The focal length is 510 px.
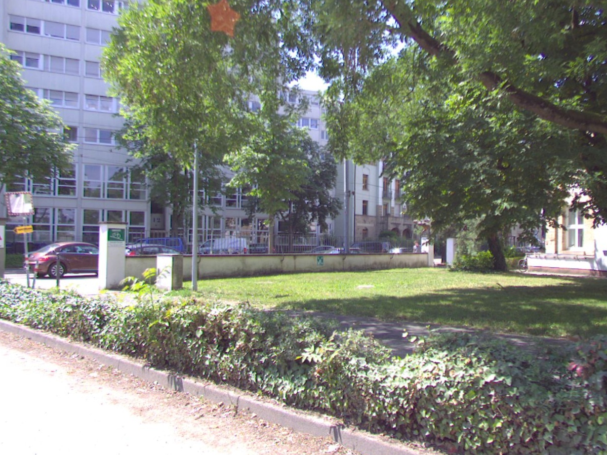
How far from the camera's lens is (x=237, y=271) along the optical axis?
58.8ft

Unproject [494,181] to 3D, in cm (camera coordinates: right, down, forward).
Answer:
(531, -125, 1369)

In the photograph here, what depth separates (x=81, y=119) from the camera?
43830mm

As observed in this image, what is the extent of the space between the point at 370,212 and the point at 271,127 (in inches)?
2286

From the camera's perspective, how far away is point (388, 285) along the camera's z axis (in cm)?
1560

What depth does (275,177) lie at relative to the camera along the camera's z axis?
1012 inches

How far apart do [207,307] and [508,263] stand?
16.6 metres

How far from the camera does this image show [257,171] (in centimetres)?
2712

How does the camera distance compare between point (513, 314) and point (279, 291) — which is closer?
point (513, 314)

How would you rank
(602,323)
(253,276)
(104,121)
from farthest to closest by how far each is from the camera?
(104,121), (253,276), (602,323)

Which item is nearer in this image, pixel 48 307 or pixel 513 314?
pixel 48 307

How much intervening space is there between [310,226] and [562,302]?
43583 millimetres

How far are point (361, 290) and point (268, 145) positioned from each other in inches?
511

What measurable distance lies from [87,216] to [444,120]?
42.1 metres

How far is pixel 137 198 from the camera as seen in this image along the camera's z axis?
155 ft

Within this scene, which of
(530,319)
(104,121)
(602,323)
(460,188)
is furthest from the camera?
(104,121)

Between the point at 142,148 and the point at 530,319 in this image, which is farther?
the point at 142,148

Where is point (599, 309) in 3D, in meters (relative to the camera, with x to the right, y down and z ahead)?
(4.91, 1.33, 8.07)

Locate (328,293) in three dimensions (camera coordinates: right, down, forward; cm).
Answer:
(62, 158, 1230)

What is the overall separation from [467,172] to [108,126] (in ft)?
129

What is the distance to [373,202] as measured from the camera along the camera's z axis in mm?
69317

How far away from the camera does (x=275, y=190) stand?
998 inches

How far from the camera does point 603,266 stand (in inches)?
802
